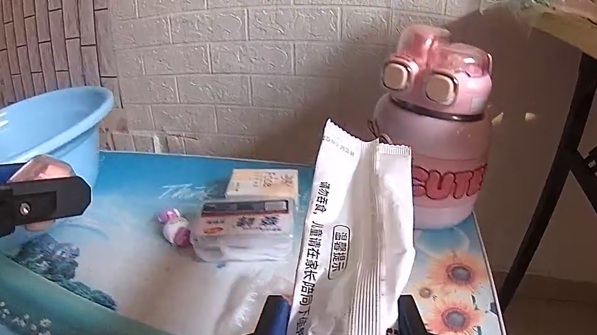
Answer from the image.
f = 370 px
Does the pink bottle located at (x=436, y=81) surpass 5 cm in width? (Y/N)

Y

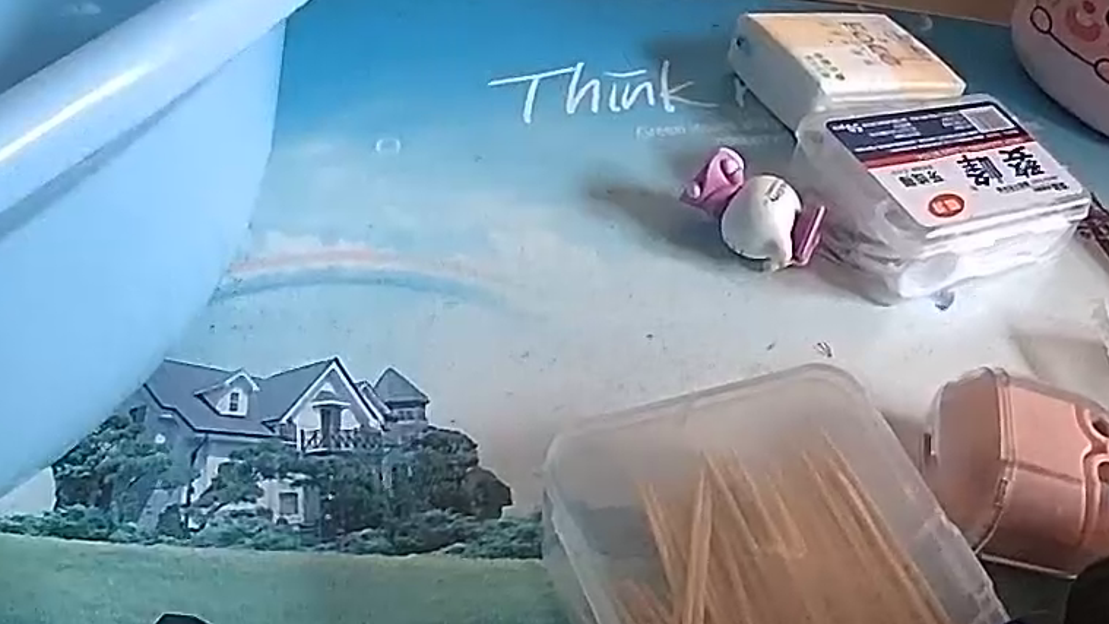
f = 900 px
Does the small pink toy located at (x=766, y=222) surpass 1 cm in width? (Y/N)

Y

